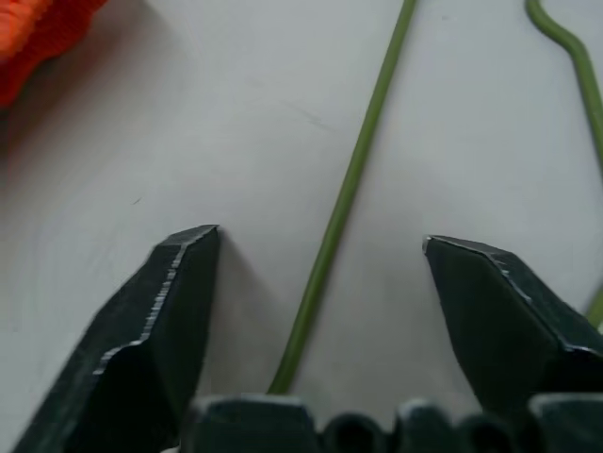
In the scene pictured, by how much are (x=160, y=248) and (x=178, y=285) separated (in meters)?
0.01

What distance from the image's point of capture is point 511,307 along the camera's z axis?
0.215 feet

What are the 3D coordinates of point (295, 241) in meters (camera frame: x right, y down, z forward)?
(0.000, 0.004, 0.103)

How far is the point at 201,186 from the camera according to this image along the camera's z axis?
0.361 ft

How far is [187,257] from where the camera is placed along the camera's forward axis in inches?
2.91

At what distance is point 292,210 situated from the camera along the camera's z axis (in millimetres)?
106

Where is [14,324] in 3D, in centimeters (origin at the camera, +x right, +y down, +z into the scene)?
(-7.4, 2.6, 9.7)

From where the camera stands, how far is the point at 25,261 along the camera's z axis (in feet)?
0.34

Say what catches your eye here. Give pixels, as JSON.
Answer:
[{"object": "wire hanger", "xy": [344, 193]}]

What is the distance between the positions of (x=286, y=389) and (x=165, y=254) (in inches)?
1.73

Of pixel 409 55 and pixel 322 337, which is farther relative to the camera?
pixel 409 55

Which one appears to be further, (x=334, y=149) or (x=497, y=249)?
(x=334, y=149)

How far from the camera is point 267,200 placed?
0.353ft

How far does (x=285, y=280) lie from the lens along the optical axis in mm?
99

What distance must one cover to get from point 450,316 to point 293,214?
48 millimetres

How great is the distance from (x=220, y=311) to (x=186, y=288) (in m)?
0.03

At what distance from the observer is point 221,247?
4.03 inches
